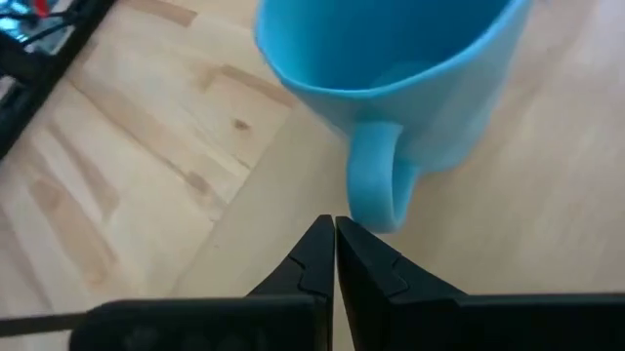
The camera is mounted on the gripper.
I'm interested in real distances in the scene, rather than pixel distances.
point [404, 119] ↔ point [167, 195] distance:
27.4 cm
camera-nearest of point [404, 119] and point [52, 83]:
Point [404, 119]
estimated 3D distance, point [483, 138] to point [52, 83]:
58.1 cm
